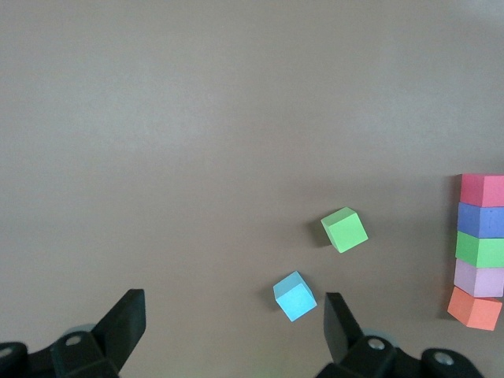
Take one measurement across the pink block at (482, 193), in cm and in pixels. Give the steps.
True size ~ 6.1 cm
Edge pixels: (482, 206), (483, 174)
Apparent size = sqrt((483 - 482)**2 + (206 - 174)**2) = 32 px
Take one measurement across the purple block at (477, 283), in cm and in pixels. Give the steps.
True size ~ 5.8 cm
Edge pixels: (475, 296), (481, 268)
Apparent size = sqrt((481 - 475)**2 + (296 - 268)**2) = 29 px
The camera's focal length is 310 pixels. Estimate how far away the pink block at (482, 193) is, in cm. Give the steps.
Distance = focal length * true size / apparent size = 310 * 6.1 / 32 = 59.1 cm
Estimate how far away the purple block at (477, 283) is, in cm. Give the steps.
Distance = focal length * true size / apparent size = 310 * 5.8 / 29 = 62.0 cm
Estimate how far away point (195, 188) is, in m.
0.61
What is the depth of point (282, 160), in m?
0.61
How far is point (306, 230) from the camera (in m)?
0.64
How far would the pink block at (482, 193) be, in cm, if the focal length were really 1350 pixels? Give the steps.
Distance = focal length * true size / apparent size = 1350 * 6.1 / 32 = 257.3 cm
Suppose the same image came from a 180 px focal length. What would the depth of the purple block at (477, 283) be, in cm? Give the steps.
Distance = focal length * true size / apparent size = 180 * 5.8 / 29 = 36.0 cm
